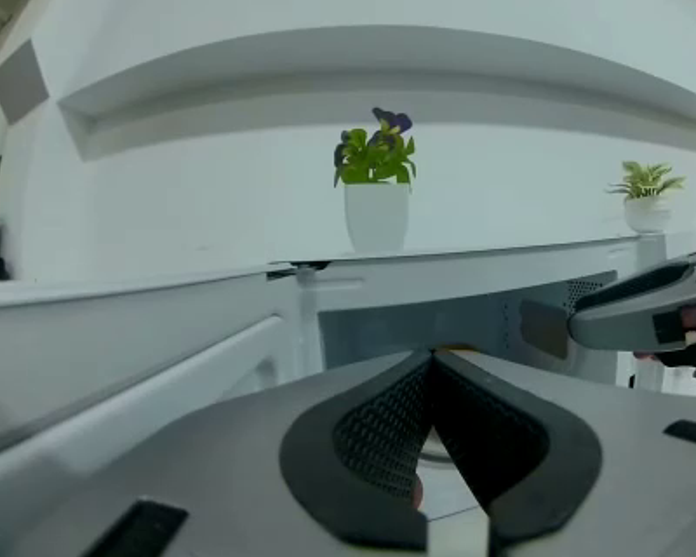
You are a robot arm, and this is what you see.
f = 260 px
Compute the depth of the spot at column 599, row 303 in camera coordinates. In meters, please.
0.144 m
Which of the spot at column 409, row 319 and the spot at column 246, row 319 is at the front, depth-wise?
The spot at column 246, row 319
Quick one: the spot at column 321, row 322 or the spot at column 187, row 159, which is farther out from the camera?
The spot at column 187, row 159
